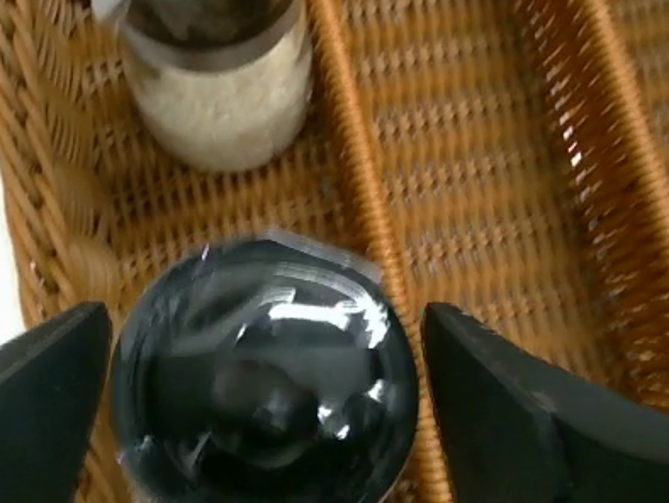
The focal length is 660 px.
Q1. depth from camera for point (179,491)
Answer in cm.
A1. 12.7cm

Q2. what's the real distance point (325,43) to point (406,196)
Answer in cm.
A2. 7.0cm

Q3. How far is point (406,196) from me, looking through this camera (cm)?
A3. 25.0cm

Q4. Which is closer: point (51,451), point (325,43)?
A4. point (51,451)

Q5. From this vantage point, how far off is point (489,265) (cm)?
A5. 24.9cm

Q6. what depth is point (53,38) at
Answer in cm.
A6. 21.8cm

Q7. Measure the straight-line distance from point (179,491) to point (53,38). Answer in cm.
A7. 16.4cm

